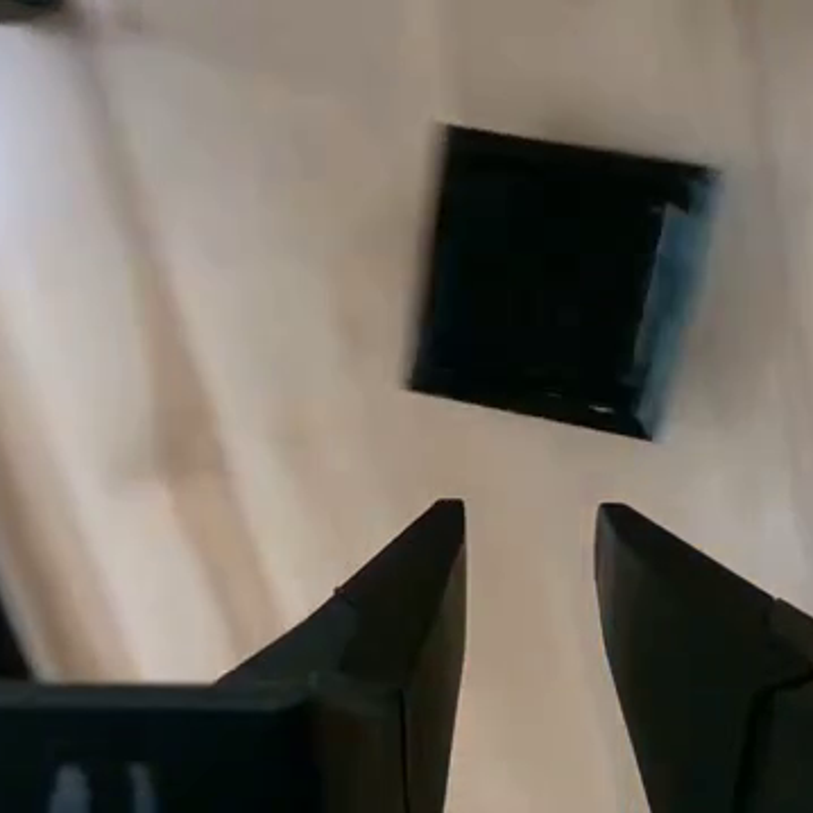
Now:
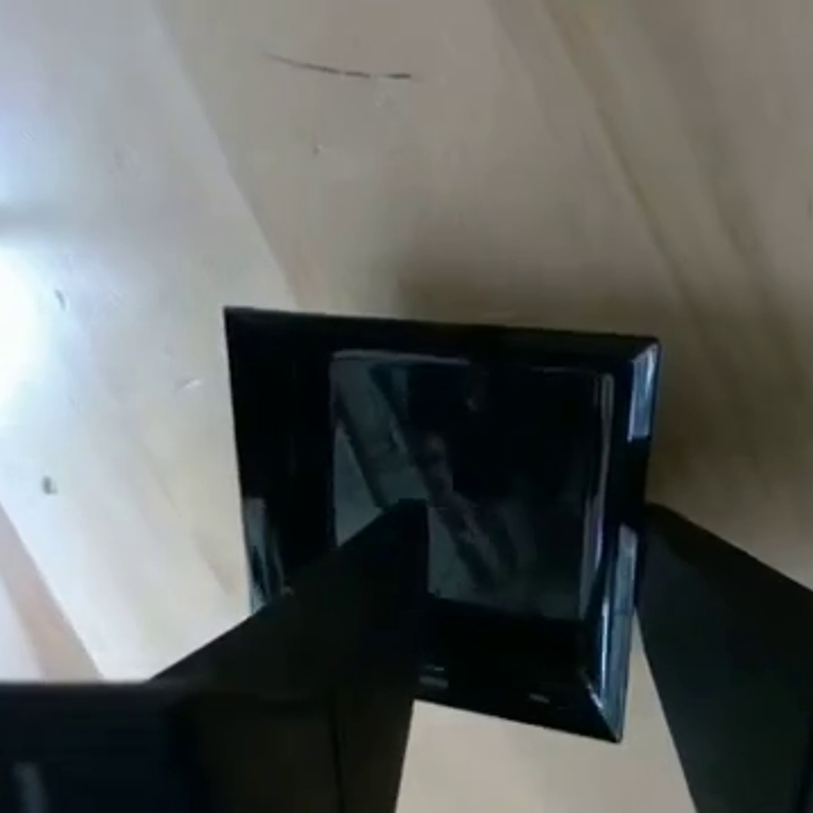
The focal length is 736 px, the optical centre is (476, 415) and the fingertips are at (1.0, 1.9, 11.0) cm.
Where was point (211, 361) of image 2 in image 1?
[393, 170]
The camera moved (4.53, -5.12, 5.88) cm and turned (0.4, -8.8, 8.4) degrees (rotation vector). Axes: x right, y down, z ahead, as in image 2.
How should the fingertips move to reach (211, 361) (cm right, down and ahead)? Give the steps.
Match in image 1: (393, 170)
Lens distortion: small
Corrected for the turn = (393, 170) rotated by (-0.4, 8.8, -8.4) degrees = (472, 184)
Disparity in x = 472 - 211 = 261 px
Pixels from centre = 472 - 476 = -4 px
Depth = (focal length · move right - pixels from centre · move ahead) / disparity = (736 · 4.53 - (-4) · 5.88) / 261 = (3334.08 - (-23.52)) / 261 = 3357.6 / 261 = 12.9 cm
Right of the camera = (x - centre x) · depth / focal length = (211 - 476) · 12.9 / 736 = -4.6 cm
Down from the camera = (y - centre y) · depth / focal length = (361 - 415) · 12.9 / 736 = -0.9 cm
From the fingertips = (right, down, depth) - fingertips = (-4.6, -0.9, 12.9) - (1.0, 1.9, 11.0) = (-5.6, -2.8, 1.9) cm
Between the fingers? no
